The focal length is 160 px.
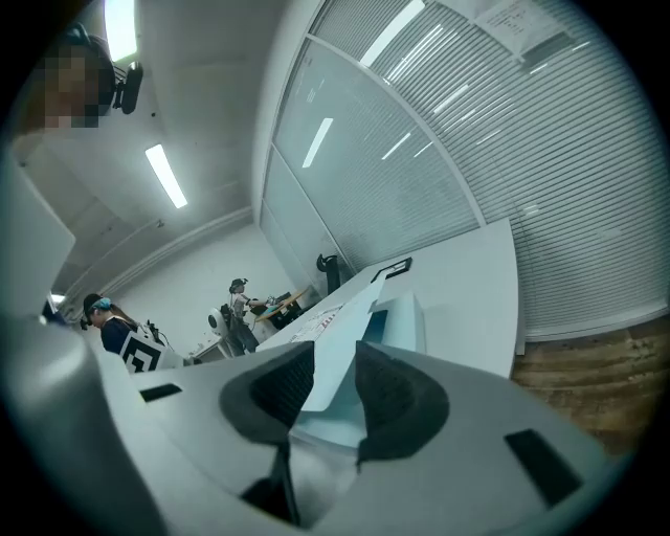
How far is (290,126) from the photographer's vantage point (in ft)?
3.62

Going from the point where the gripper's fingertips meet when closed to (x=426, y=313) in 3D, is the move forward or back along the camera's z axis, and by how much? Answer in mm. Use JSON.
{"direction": "forward", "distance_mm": 223}

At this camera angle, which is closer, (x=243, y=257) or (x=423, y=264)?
(x=423, y=264)

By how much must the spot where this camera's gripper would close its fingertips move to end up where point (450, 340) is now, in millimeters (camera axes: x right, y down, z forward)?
(207, 77, 112)

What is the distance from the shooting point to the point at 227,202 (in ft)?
9.49

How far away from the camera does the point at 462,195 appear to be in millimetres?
558

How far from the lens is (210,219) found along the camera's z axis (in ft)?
9.02

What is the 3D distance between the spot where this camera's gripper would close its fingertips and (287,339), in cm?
68.7

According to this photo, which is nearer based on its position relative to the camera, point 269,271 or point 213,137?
point 213,137

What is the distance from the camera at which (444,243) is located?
66.3 cm

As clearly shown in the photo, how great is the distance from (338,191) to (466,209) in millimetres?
847

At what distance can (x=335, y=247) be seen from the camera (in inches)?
59.35

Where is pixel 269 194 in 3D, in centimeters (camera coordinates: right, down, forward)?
(-92.4, -102.3, 207.3)

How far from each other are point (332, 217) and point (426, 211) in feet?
2.58

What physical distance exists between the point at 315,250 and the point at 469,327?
5.629ft

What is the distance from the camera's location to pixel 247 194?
283.4 centimetres

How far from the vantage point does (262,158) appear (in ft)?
5.57

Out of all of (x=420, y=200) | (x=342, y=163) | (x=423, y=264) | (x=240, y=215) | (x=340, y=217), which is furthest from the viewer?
(x=240, y=215)

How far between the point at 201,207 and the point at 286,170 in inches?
91.19

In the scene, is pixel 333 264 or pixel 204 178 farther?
pixel 204 178

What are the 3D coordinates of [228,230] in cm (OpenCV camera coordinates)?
(-230.2, -75.4, 305.6)

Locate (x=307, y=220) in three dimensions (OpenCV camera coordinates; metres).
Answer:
(-0.285, -0.483, 1.654)

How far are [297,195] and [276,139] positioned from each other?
25.60 inches

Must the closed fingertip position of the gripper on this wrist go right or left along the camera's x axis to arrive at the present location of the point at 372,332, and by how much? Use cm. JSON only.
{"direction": "right", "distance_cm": 8.7}

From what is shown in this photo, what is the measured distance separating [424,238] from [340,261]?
2.809 ft

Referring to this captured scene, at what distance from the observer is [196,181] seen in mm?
1916

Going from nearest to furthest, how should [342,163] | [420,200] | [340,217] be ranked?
[420,200] → [342,163] → [340,217]
